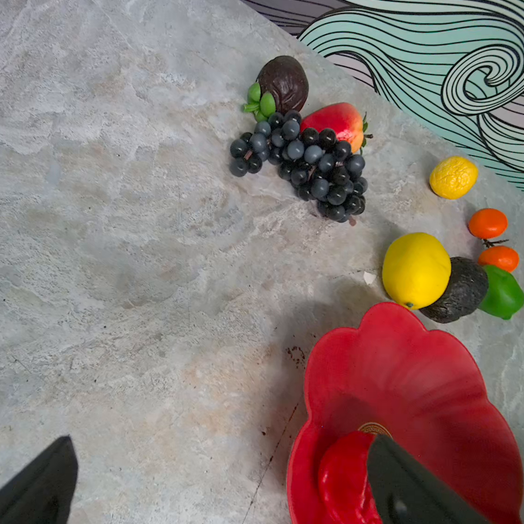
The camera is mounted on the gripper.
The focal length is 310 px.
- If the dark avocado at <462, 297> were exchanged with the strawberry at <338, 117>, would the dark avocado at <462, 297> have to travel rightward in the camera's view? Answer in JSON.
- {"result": "no"}
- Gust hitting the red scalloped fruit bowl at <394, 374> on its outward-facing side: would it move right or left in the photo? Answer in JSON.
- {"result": "left"}
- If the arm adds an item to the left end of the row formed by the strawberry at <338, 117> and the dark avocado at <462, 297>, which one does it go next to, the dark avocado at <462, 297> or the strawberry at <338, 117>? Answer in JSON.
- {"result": "the strawberry"}
